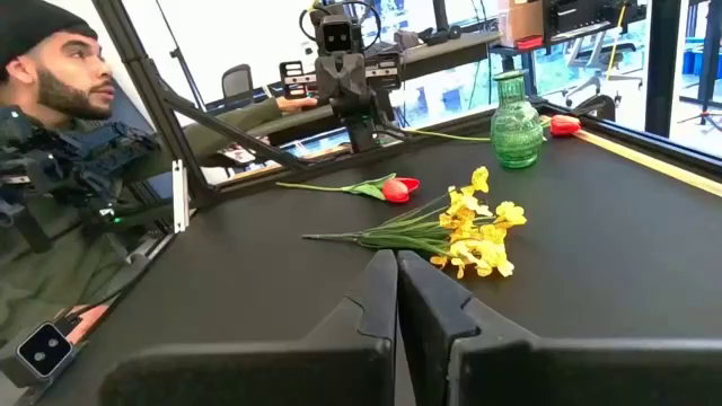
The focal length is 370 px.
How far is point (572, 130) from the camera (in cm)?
59.3
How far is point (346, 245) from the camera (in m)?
0.475
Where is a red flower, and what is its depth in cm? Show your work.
Location: (399, 186)
Opposite edges: (382, 190), (414, 190)
Span in pixels = 414 - 382 = 32 px
Actual span ≈ 4.7 cm
Distance = focal length × actual span / span in pixels = 370 × 4.7 / 32 = 54.3 cm
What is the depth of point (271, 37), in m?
2.876
